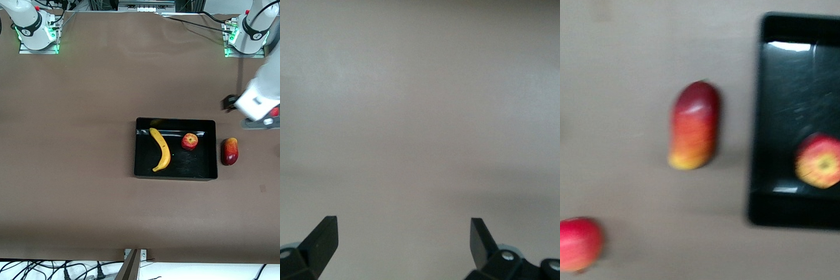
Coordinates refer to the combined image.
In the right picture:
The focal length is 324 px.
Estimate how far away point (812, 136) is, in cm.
46.0
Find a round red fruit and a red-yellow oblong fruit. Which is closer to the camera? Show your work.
Round red fruit: at (573, 244), depth ≈ 45.9 cm
Red-yellow oblong fruit: at (695, 125), depth ≈ 40.9 cm
Compare the depths: 40.9 < 45.9
Closer: red-yellow oblong fruit
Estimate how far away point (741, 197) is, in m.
0.491
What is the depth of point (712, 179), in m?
0.485
